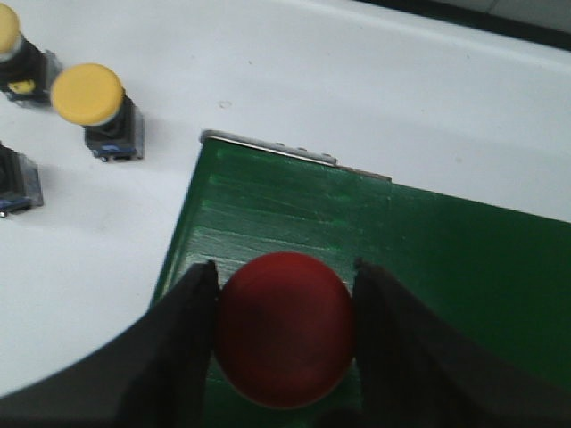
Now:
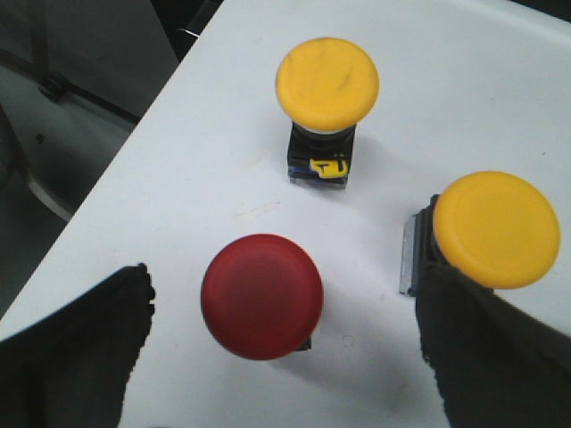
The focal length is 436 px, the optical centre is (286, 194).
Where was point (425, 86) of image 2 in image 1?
[108, 23]
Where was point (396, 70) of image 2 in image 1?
[87, 14]
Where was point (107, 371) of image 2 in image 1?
on the gripper
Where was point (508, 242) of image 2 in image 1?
[87, 98]
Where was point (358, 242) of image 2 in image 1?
[71, 136]
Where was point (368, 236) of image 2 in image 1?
[78, 131]
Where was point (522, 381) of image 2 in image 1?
on the gripper
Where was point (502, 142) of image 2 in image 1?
[163, 52]
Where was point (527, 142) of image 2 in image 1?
[180, 49]
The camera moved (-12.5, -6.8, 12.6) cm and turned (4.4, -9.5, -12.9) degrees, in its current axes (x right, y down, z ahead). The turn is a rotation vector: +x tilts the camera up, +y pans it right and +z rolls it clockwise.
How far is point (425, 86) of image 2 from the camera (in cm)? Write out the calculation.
In image 1: (108, 23)
Lens distortion: small
With the camera's turn undone = (108, 23) rotated by (-4.4, 9.5, 12.9) degrees = (226, 42)
Disparity in x = 226 - 425 = -199 px
Pixels from centre = 226 - 286 = -60 px
Depth = (focal length * move right - pixels from centre * move ahead) / disparity = (436 * (-12.5) - (-60) * 12.6) / (-199) = (-5450 - (-756)) / (-199) = -4694 / (-199) = 23.6 cm
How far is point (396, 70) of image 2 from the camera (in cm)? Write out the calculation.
In image 1: (87, 14)
Lens distortion: small
With the camera's turn undone = (87, 14) rotated by (-4.4, 9.5, 12.9) degrees = (210, 31)
Disparity in x = 210 - 396 = -186 px
Pixels from centre = 210 - 286 = -76 px
Depth = (focal length * move right - pixels from centre * move ahead) / disparity = (436 * (-12.5) - (-76) * 12.6) / (-186) = (-5450 - (-957.6)) / (-186) = -4492.4 / (-186) = 24.2 cm
